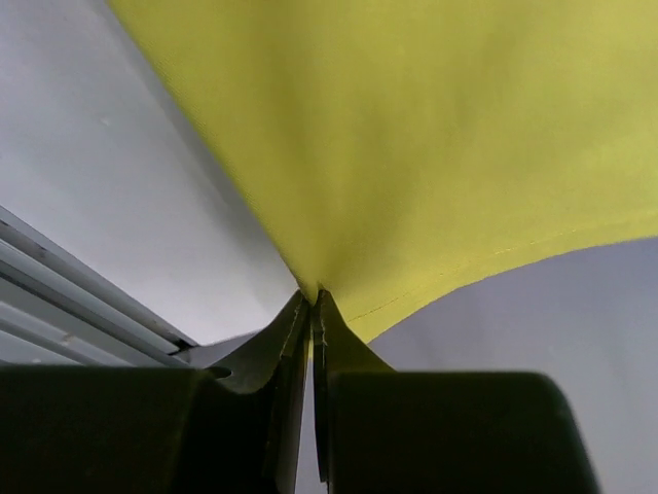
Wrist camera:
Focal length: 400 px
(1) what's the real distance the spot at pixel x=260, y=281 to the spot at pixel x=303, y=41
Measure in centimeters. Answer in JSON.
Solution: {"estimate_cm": 10.4}
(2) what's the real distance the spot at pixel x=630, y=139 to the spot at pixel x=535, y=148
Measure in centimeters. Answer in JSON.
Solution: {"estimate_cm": 3.4}
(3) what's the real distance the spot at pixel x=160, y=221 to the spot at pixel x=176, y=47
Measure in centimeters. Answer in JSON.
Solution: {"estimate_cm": 6.2}
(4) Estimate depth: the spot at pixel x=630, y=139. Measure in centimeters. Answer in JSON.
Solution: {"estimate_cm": 13.2}
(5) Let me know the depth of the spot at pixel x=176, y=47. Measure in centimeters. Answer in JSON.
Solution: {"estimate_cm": 8.7}
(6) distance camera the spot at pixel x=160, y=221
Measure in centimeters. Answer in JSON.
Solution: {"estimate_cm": 13.4}
